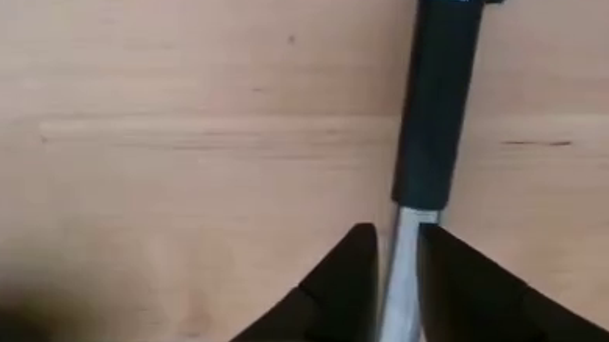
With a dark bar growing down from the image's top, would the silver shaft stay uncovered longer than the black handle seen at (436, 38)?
Yes.
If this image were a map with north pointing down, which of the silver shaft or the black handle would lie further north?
The silver shaft.
